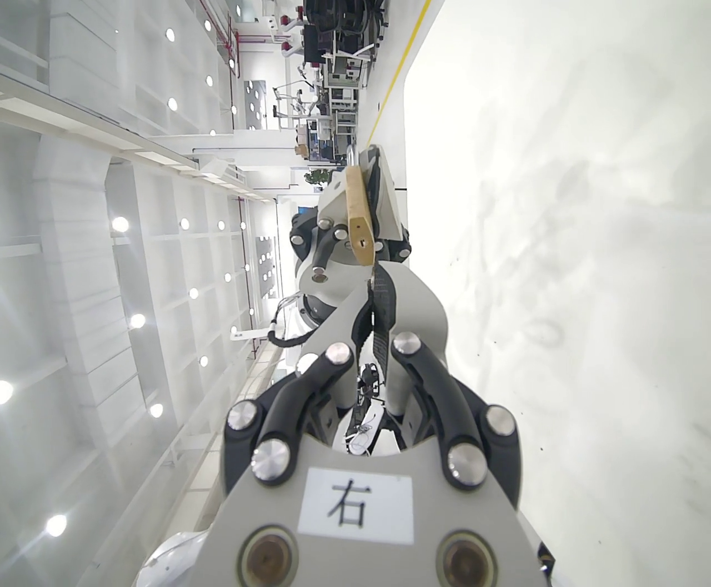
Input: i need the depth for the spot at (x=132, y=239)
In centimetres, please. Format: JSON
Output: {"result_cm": 351}
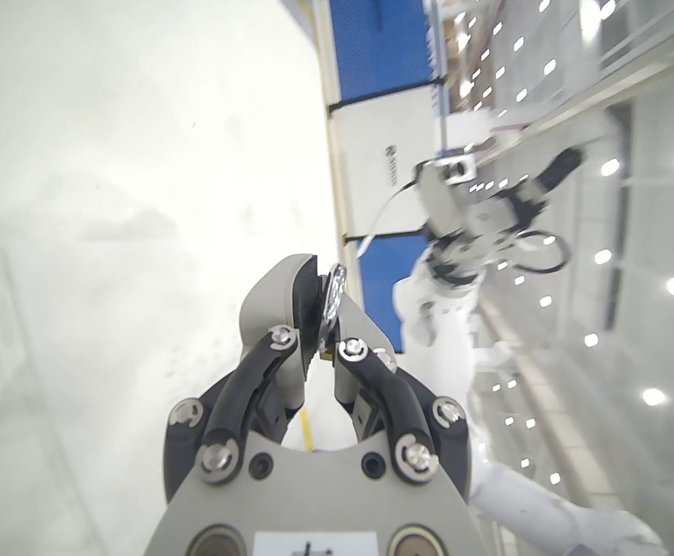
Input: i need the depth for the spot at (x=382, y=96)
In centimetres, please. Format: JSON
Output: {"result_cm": 277}
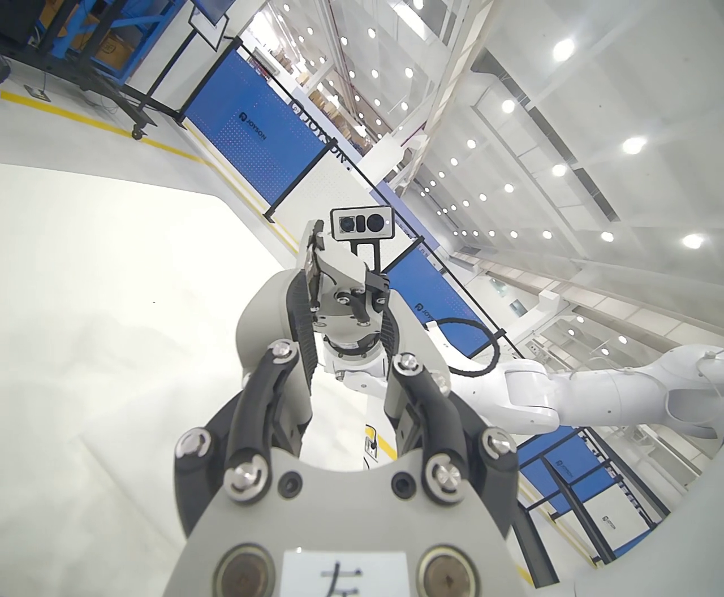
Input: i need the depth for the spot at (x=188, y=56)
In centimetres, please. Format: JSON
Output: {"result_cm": 249}
